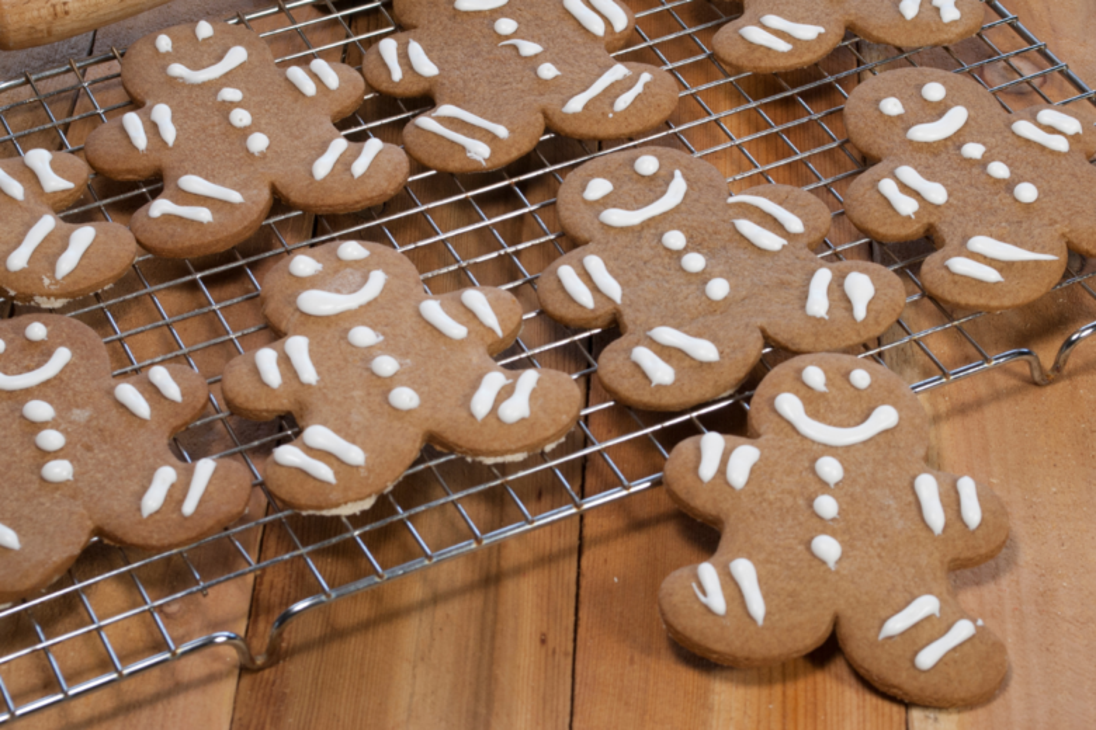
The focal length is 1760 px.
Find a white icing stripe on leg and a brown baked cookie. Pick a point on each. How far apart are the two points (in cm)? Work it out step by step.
White icing stripe on leg: at (749, 587), depth ~ 41.6 cm
Brown baked cookie: at (387, 376), depth ~ 44.3 cm
Offset in the image plane ~ 10.1 cm
Depth offset = 44.3 - 41.6 = 2.7 cm
Distance = sqrt(offset in the image plane**2 + depth offset**2) = sqrt(10.1**2 + 2.7**2) = 10.5 cm
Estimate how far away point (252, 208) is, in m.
0.482
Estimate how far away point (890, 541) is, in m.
0.423
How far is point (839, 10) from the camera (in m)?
0.536
